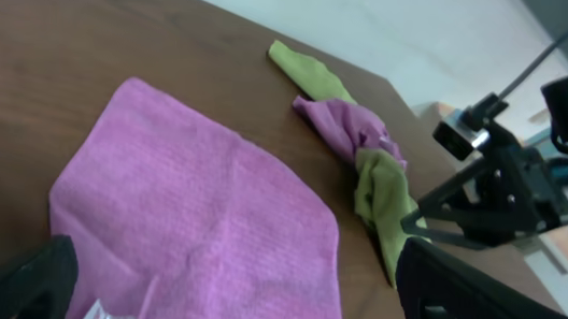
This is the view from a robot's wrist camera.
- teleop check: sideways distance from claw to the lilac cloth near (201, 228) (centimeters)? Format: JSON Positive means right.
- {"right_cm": -3.0}
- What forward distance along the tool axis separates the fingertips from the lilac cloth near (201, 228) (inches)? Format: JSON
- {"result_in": 7.2}
